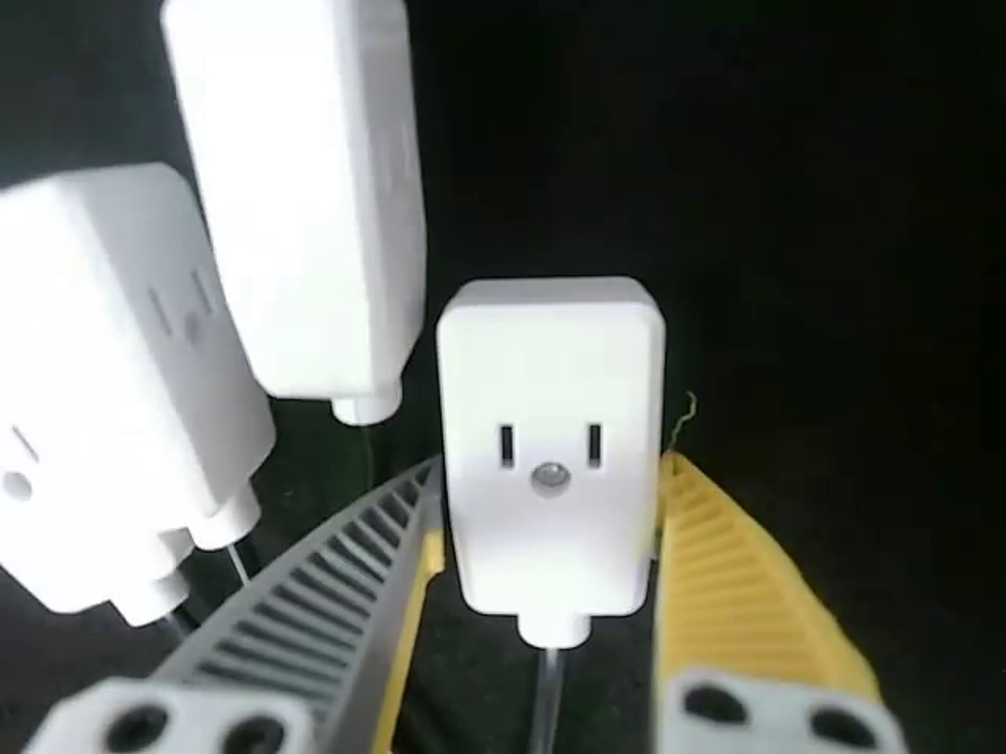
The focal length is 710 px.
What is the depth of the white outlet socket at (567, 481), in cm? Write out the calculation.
Real size ~ 3.2 cm
Edge pixels: (447, 481), (657, 481)
Apparent size = 657 - 447 = 210 px
Depth = focal length * real size / apparent size = 710 * 3.2 / 210 = 10.8 cm
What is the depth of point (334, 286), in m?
0.097
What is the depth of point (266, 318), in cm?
10.0
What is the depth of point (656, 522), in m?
0.113
